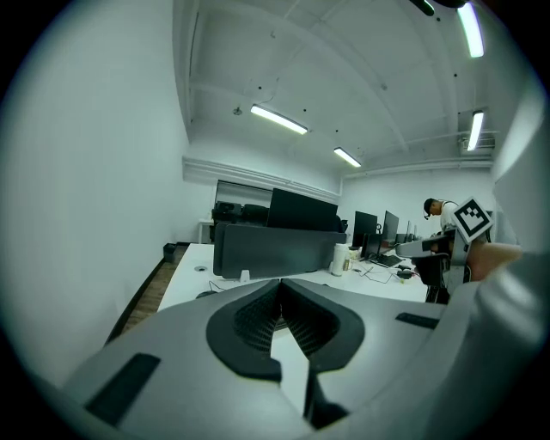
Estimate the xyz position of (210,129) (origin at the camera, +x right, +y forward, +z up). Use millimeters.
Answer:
(-1713, 2826, 2269)

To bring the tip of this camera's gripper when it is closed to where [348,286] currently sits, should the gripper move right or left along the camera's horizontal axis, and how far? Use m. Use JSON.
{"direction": "right", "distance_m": 0.373}

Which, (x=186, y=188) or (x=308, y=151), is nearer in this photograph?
(x=186, y=188)

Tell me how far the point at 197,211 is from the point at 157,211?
57.72 inches

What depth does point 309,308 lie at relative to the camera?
0.071 m

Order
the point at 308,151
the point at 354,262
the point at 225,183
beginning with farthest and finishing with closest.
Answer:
the point at 308,151, the point at 225,183, the point at 354,262

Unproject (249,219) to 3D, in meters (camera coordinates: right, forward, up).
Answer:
(-0.331, 1.588, -0.047)

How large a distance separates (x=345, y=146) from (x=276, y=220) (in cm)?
399.5

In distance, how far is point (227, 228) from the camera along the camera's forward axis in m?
0.515

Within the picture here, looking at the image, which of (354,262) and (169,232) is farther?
(169,232)

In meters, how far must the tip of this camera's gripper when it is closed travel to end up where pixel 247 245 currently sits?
0.475

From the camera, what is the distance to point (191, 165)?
9.028 ft

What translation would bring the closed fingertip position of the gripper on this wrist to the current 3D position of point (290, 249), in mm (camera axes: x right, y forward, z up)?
(63, 551, -124)

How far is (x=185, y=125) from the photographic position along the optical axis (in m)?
2.126

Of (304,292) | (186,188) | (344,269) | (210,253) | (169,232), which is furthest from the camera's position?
(186,188)

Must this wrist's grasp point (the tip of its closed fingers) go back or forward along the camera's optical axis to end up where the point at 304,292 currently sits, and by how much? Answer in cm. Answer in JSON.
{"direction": "back", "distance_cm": 2.9}

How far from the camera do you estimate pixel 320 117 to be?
2.561 metres

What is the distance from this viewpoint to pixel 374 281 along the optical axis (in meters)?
0.630

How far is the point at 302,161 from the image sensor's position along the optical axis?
398.0cm

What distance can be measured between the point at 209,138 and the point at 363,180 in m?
4.926

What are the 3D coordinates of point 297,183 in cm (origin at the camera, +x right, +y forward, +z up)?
(63.5, 376.0, 96.0)

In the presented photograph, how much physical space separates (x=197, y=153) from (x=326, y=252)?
138.28 inches

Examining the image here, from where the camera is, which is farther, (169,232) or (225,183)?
(225,183)

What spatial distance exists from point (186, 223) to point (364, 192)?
5.431m

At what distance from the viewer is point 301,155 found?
3.937m

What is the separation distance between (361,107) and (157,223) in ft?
14.287

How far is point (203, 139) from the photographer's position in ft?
9.133
